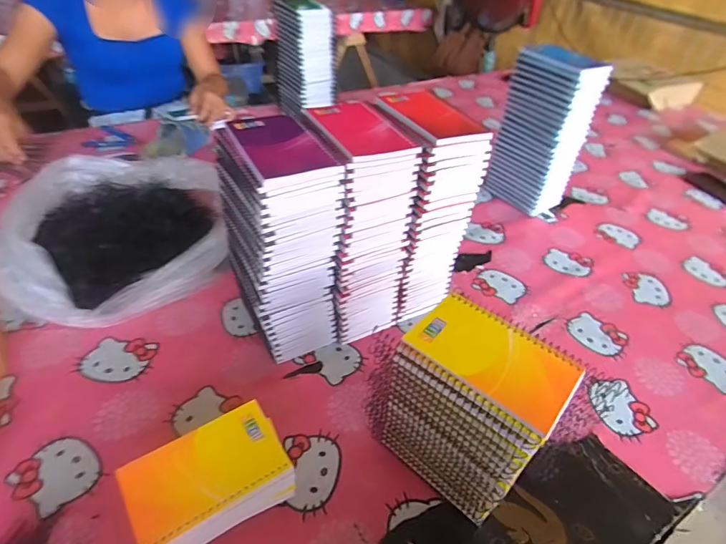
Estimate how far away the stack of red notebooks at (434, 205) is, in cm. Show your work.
Edges: (399, 92), (424, 314)
True size ≈ 31.2 cm
Size in the image = sqrt((424 - 399)^2 + (314 - 92)^2) = 223 px
Focal length ≈ 440 px
Depth = focal length * true size / size in the image = 440 * 31.2 / 223 = 61.6 cm
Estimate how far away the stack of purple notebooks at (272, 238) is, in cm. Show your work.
Edges: (271, 115), (305, 354)
True size ≈ 29.0 cm
Size in the image = sqrt((305 - 271)^2 + (354 - 115)^2) = 241 px
Depth = focal length * true size / size in the image = 440 * 29.0 / 241 = 52.9 cm
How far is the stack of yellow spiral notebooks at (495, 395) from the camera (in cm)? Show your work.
Edges: (516, 326), (420, 478)
True size ≈ 17.4 cm
Size in the image = sqrt((516 - 420)^2 + (478 - 326)^2) = 180 px
Depth = focal length * true size / size in the image = 440 * 17.4 / 180 = 42.5 cm
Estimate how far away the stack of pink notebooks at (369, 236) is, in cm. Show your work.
Edges: (355, 101), (391, 326)
True size ≈ 29.7 cm
Size in the image = sqrt((391 - 355)^2 + (326 - 101)^2) = 228 px
Depth = focal length * true size / size in the image = 440 * 29.7 / 228 = 57.3 cm
